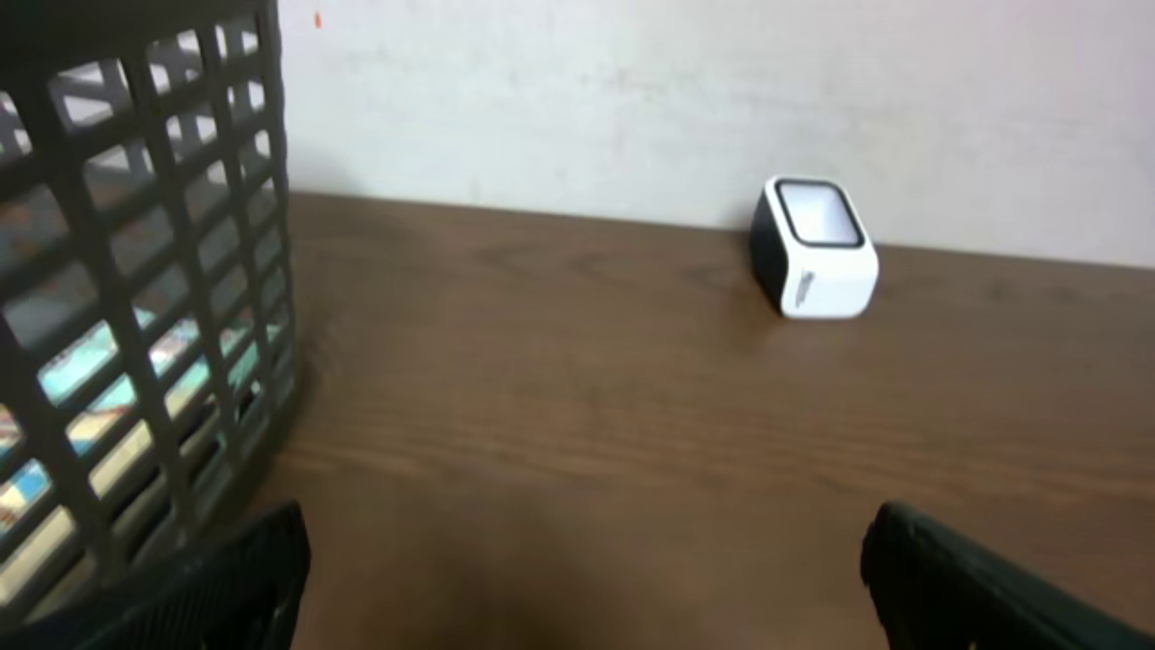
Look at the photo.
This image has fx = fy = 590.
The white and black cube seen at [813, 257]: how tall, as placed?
Roughly 8.4 cm.
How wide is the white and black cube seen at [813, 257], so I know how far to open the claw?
Roughly 10.6 cm.
